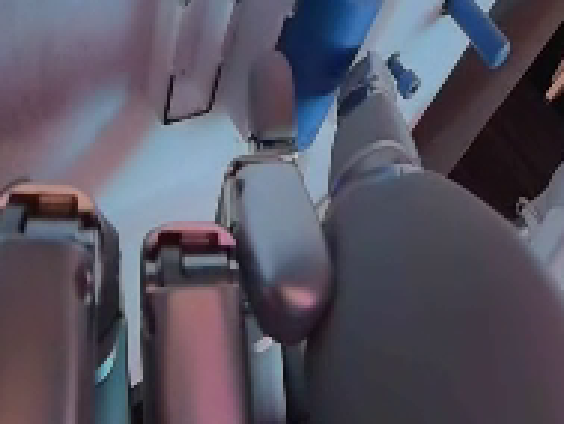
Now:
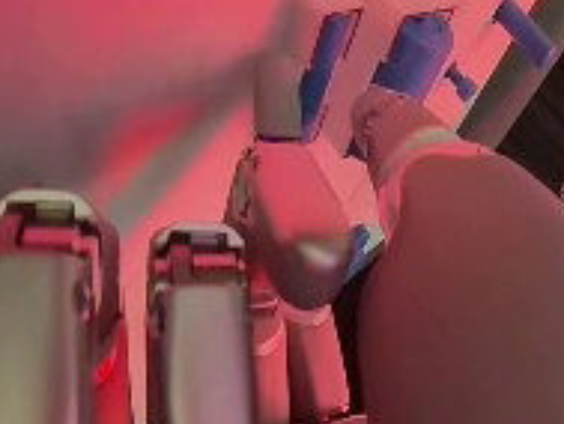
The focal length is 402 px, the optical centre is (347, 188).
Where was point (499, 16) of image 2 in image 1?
[450, 7]
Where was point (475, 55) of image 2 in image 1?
[420, 44]
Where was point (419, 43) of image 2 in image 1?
out of view
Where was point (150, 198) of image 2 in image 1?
[1, 162]
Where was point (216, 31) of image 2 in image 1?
out of view
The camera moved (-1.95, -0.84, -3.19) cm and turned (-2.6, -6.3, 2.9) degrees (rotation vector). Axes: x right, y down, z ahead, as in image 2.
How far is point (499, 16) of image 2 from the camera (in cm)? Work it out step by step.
Same point in image 1: (450, 7)
Lens distortion: too large to triangulate
Estimated depth ≈ 24.2 cm
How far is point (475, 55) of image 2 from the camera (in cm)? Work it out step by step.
Same point in image 1: (420, 44)
Lens distortion: too large to triangulate
Estimated depth ≈ 27.4 cm
